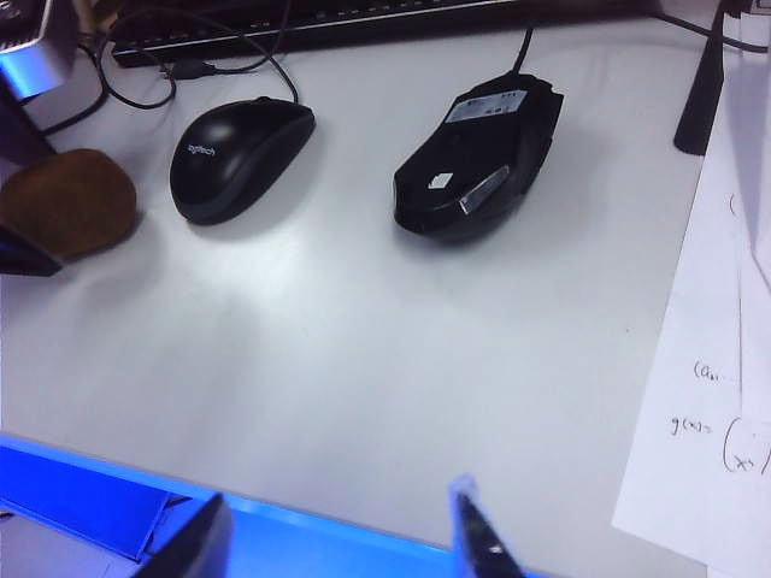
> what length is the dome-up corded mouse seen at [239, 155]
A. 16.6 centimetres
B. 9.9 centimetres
B
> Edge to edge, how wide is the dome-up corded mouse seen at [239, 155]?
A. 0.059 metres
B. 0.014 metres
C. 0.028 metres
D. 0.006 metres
A
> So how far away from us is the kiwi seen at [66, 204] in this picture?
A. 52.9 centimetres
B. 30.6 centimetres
B
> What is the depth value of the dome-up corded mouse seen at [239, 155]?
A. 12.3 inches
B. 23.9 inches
A
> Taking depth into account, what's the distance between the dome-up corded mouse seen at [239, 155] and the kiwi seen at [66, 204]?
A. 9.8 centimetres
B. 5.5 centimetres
A
